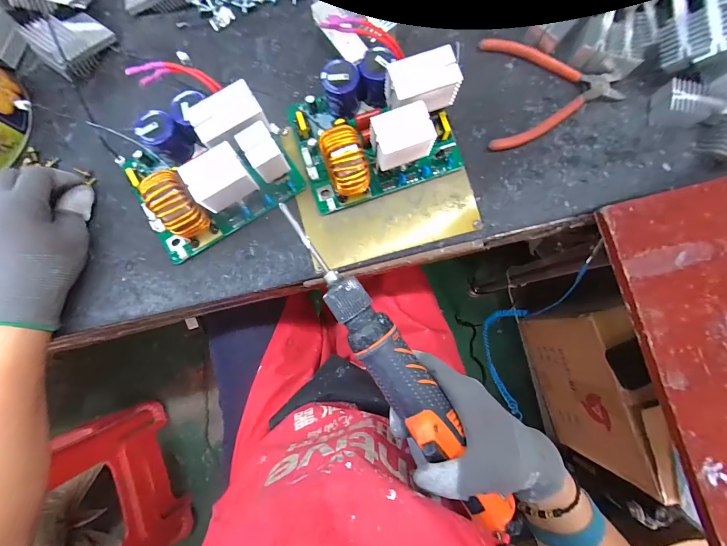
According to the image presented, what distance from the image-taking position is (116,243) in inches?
12.94

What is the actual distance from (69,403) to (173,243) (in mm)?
1113

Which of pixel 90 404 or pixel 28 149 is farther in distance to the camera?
pixel 90 404

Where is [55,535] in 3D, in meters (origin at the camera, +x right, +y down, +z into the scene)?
(-0.646, 0.550, 0.689)

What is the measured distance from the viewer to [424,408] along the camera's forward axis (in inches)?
9.75

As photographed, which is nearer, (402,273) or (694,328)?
(694,328)

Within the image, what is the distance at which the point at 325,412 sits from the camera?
0.356m

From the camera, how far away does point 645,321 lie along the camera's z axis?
0.294 meters

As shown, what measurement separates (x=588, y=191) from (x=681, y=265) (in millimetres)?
107

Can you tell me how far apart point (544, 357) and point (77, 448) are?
1.217m

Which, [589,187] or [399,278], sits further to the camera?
[399,278]

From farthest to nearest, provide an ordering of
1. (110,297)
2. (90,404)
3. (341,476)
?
(90,404) > (110,297) > (341,476)

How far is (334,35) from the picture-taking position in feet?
1.093

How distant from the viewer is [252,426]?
1.390ft

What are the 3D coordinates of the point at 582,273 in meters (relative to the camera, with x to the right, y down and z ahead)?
(0.301, 0.001, 0.452)

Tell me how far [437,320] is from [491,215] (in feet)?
0.605

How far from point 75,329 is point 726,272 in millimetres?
608

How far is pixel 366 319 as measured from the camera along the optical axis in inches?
10.04

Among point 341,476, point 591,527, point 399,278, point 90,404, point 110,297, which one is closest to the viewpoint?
point 341,476

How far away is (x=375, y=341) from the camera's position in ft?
0.814

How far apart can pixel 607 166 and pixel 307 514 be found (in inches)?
15.66

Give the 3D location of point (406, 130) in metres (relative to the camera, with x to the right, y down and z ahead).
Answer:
(0.035, -0.114, 0.263)

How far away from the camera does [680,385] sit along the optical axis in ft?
0.949
